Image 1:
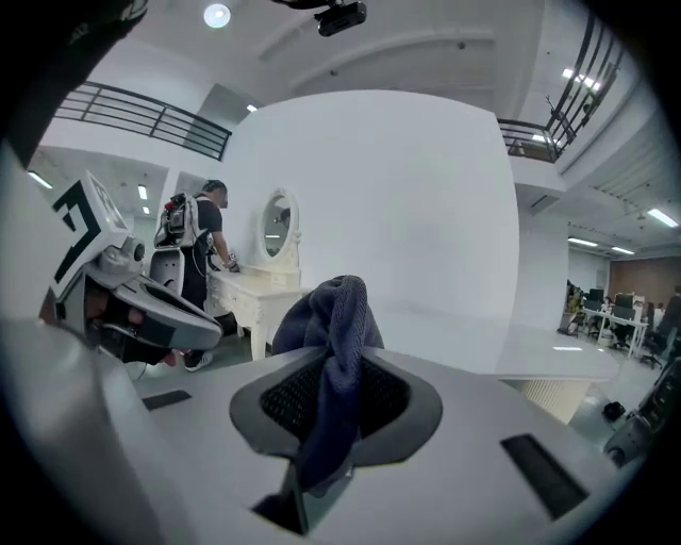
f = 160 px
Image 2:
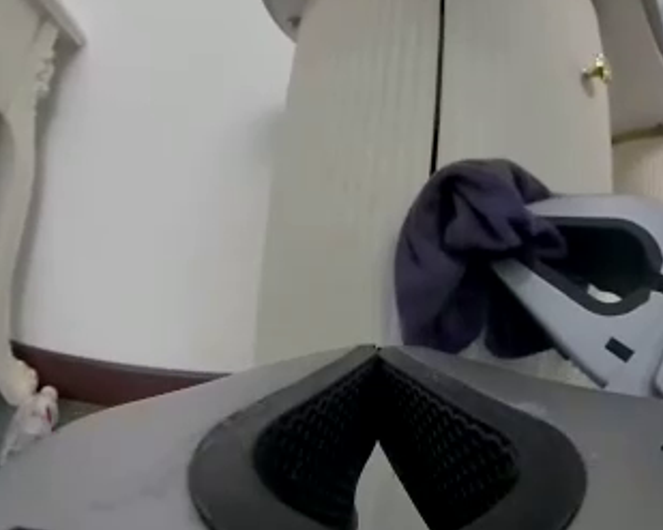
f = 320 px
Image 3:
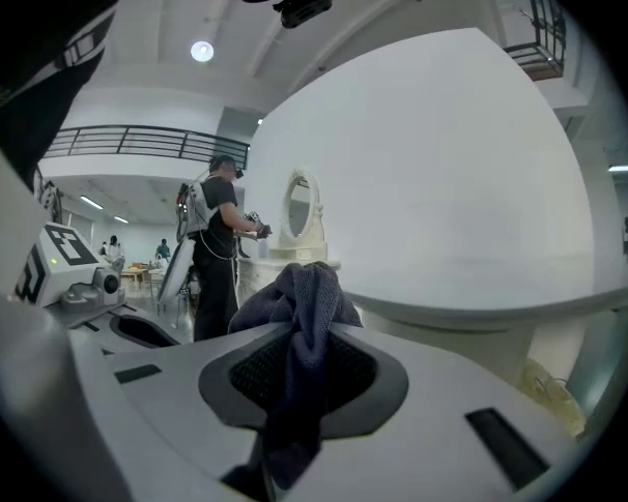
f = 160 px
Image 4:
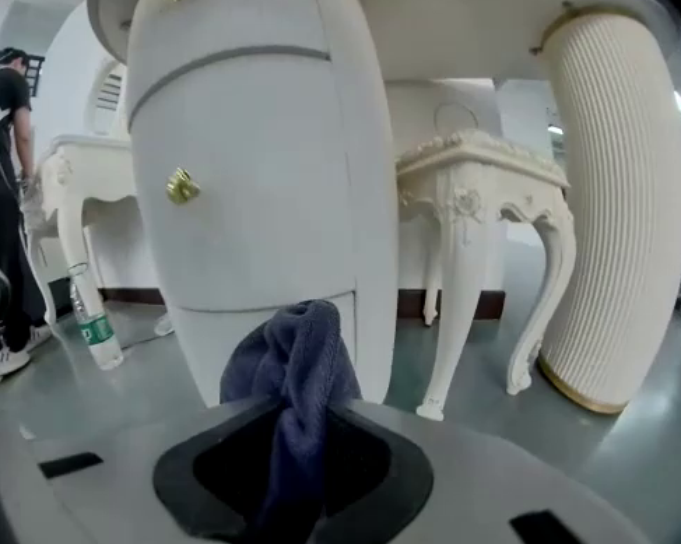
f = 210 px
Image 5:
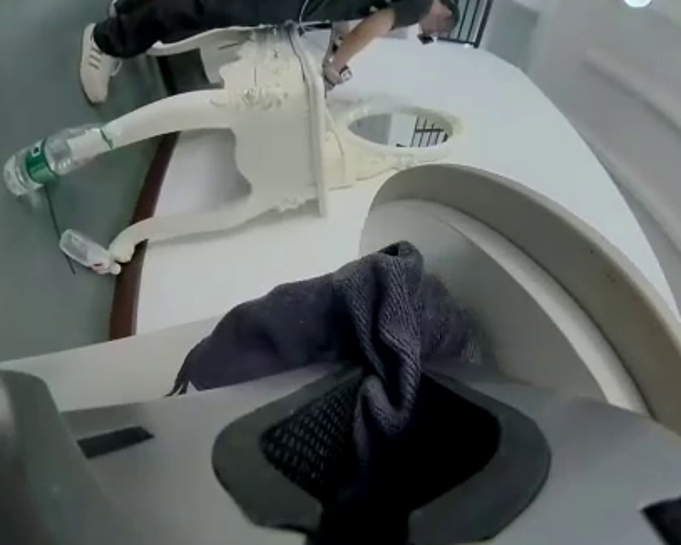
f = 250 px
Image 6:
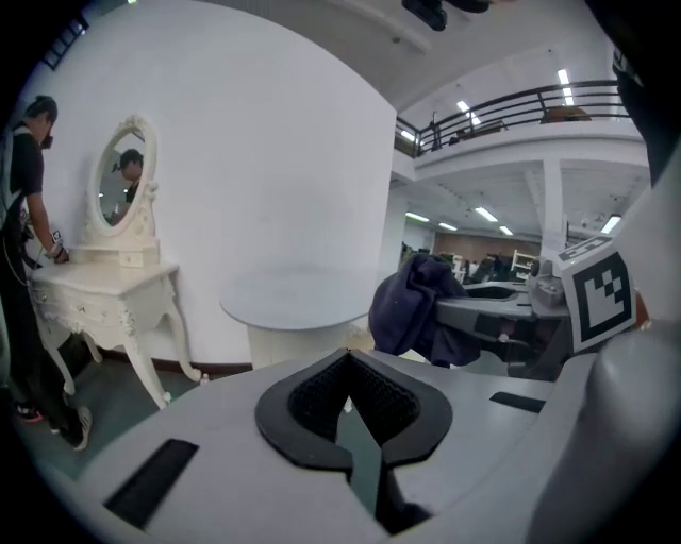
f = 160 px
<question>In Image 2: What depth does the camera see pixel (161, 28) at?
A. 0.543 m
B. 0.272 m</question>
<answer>A</answer>
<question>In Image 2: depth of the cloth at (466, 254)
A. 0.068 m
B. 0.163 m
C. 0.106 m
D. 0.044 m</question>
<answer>B</answer>
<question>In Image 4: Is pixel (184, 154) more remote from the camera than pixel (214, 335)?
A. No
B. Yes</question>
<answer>A</answer>
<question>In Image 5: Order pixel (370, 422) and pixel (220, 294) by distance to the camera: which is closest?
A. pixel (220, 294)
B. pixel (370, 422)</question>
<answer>B</answer>
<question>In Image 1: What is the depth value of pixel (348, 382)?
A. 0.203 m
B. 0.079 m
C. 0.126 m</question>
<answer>B</answer>
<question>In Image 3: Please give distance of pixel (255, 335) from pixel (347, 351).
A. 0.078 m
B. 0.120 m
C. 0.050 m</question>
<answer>C</answer>
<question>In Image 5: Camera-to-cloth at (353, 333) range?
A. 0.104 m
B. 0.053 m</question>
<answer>A</answer>
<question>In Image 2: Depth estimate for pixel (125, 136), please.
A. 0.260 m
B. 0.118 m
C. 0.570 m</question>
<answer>C</answer>
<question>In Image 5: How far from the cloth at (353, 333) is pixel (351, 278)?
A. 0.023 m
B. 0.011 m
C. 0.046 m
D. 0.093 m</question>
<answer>A</answer>
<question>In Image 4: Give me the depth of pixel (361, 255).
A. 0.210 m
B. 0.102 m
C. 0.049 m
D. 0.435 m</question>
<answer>A</answer>
